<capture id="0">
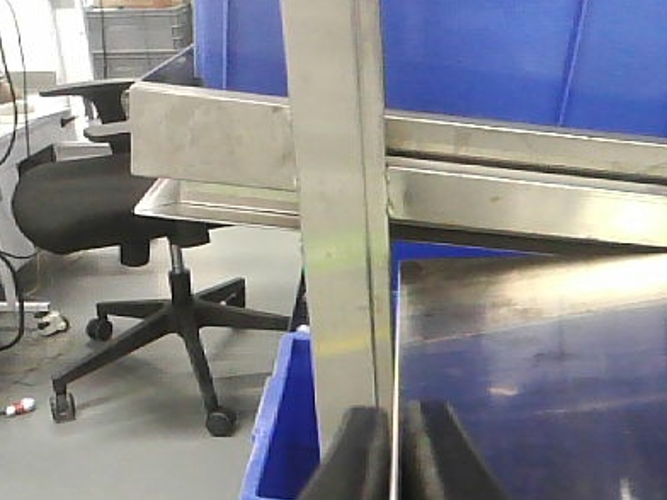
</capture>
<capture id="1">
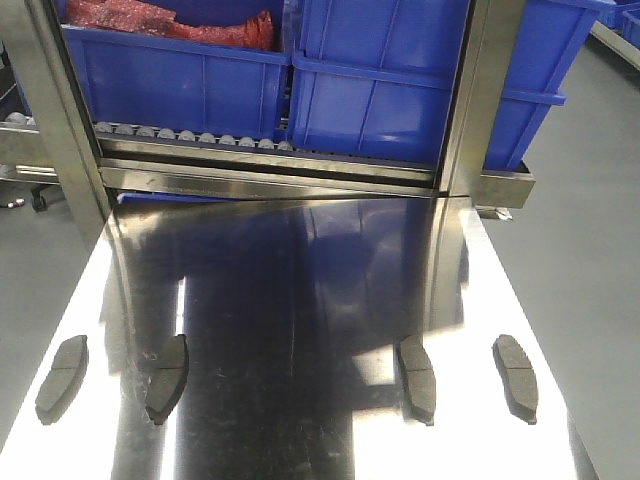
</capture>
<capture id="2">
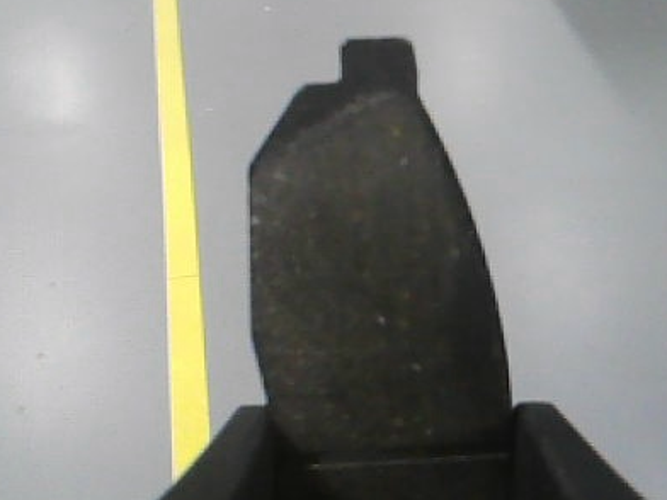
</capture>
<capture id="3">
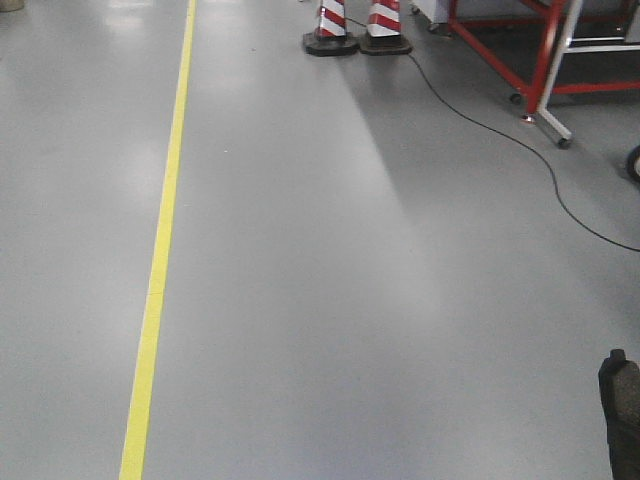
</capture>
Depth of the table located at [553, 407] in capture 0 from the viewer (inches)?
16.8
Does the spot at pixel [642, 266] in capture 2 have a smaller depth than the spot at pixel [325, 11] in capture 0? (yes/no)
no
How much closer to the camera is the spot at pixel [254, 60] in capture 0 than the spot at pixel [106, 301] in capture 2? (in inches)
30.0
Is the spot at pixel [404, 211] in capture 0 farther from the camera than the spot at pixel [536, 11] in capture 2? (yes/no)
no
